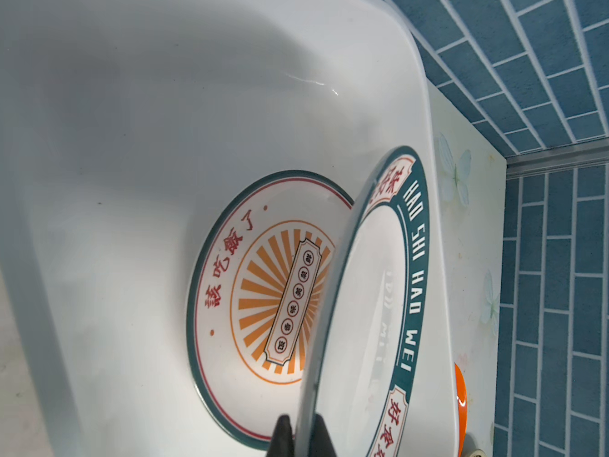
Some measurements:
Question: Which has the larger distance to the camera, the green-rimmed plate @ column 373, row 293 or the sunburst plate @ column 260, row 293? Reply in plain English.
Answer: In terms of distance to the camera, between the green-rimmed plate @ column 373, row 293 and the sunburst plate @ column 260, row 293 the larger belongs to the sunburst plate.

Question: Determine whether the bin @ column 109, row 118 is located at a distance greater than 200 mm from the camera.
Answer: No.

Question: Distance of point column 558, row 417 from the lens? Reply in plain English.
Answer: In camera coordinates, point column 558, row 417 has a depth of 51.7 cm.

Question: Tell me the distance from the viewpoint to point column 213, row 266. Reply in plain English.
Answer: Measured from the camera, point column 213, row 266 is 18.6 cm away.

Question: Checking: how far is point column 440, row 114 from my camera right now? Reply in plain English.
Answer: In camera coordinates, point column 440, row 114 has a depth of 41.1 cm.

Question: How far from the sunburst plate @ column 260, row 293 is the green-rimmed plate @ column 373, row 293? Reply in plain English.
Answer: Going straight from the green-rimmed plate @ column 373, row 293 to the sunburst plate @ column 260, row 293 covers 7.5 cm.

